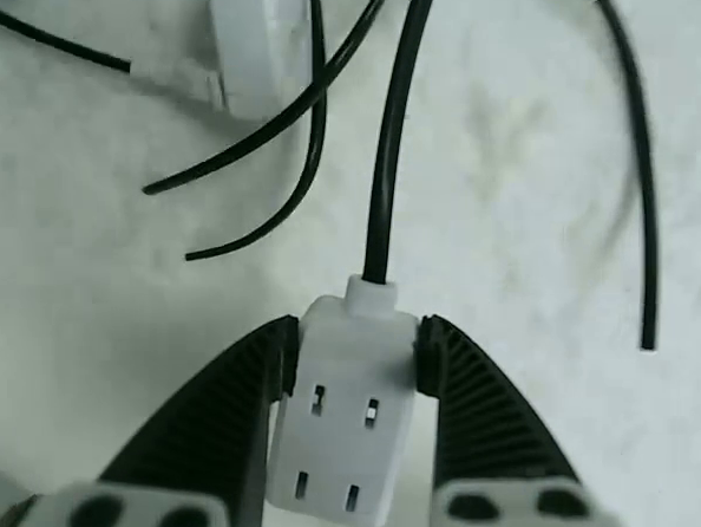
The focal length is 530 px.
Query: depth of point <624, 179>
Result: roughly 0.193 metres
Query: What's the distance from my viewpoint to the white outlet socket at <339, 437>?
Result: roughly 0.134 metres
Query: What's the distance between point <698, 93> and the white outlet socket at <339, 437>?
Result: roughly 0.159 metres
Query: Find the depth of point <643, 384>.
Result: roughly 0.227 metres
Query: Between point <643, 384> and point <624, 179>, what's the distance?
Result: roughly 0.092 metres
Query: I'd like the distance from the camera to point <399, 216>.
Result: roughly 0.205 metres
